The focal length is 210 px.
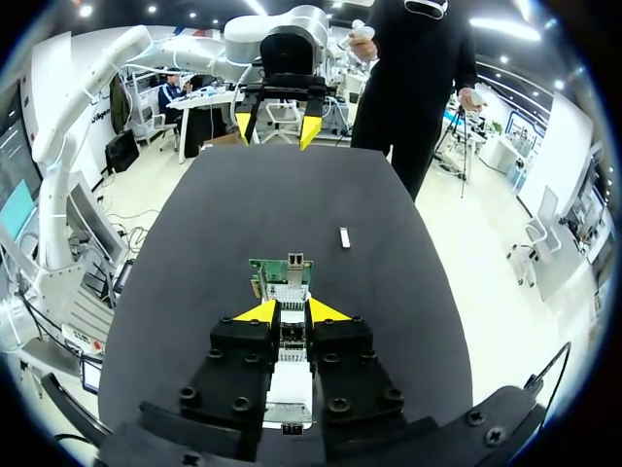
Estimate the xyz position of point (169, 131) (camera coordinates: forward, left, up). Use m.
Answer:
(2.762, 2.267, 1.669)

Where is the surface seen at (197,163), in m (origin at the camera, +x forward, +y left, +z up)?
(0.608, 0.344, 0.215)

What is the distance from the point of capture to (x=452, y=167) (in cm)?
231.5

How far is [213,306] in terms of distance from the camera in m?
0.303

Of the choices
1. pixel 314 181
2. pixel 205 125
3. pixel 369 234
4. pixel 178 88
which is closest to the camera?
pixel 369 234

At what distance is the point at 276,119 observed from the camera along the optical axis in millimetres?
2222

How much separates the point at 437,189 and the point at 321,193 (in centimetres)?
211.9

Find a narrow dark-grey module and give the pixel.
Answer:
(292, 332)

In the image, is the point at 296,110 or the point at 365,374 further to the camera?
the point at 296,110

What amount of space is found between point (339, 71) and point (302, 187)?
18.426 ft

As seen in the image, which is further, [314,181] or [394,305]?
[314,181]

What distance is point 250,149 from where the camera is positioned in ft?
2.173

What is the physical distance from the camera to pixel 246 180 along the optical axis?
1.764 ft

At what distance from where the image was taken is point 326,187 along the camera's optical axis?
0.521 meters

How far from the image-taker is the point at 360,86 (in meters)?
3.872

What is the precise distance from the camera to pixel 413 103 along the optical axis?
62.9cm

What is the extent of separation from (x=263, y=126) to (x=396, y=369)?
8.817 feet

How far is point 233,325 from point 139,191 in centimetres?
251.3
